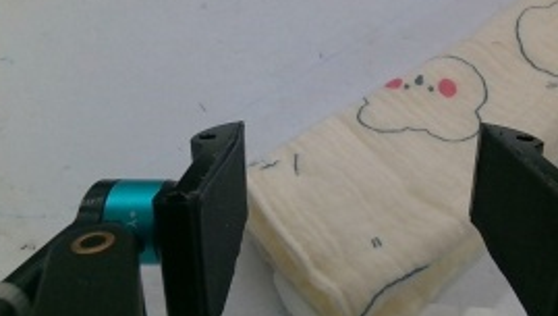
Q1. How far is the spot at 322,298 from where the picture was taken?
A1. 12.7 cm

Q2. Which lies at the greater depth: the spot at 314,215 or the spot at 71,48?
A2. The spot at 71,48

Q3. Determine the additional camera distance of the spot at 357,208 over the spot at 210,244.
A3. 6.6 cm

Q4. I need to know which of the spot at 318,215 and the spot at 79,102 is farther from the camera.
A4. The spot at 79,102

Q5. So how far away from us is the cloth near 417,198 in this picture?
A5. 14.8 cm

